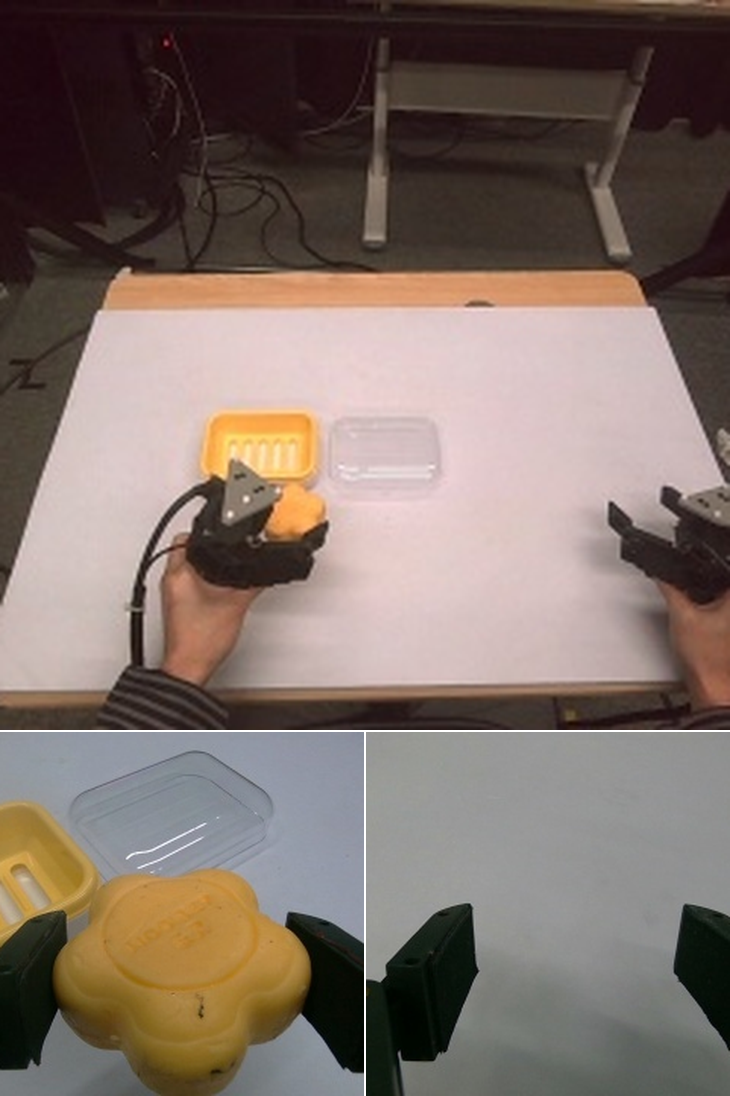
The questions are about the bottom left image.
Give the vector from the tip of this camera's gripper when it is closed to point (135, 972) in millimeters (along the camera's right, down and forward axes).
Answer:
(-6, 5, -46)

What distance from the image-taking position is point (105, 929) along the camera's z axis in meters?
0.076

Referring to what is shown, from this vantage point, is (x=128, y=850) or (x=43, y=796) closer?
(x=128, y=850)

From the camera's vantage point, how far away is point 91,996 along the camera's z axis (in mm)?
69

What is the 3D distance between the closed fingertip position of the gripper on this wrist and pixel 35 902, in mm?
109

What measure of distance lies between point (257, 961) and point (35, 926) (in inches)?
2.17

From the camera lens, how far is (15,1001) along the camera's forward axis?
0.203 feet

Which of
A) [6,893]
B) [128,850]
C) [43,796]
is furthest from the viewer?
[43,796]

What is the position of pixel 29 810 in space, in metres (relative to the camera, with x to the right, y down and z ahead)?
(-0.091, -0.062, 0.187)

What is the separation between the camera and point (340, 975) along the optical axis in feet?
0.252

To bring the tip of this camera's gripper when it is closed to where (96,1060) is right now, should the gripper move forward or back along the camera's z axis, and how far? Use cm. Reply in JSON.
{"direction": "forward", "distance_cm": 3.4}

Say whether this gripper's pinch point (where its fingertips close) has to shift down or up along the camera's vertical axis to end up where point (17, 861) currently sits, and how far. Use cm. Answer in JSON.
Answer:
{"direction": "up", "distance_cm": 4.0}

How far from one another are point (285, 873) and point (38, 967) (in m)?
0.192

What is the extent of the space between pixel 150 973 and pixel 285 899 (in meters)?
0.166

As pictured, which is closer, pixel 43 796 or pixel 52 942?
pixel 52 942

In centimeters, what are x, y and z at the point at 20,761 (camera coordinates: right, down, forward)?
(-14.1, -13.3, 27.1)

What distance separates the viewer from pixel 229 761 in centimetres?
30.2

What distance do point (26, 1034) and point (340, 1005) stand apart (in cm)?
6.8

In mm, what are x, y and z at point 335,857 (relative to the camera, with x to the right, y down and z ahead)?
(106, -40, 244)

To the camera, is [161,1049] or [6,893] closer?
[161,1049]

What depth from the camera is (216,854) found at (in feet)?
0.763

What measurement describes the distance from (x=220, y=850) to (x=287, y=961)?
16.8cm

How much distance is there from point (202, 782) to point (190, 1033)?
25.4 cm

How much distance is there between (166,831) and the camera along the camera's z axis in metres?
0.240

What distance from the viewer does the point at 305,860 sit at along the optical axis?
239 millimetres

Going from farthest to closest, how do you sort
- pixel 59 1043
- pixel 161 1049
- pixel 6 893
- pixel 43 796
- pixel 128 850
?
pixel 43 796 → pixel 128 850 → pixel 6 893 → pixel 59 1043 → pixel 161 1049

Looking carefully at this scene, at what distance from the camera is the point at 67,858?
0.175 meters
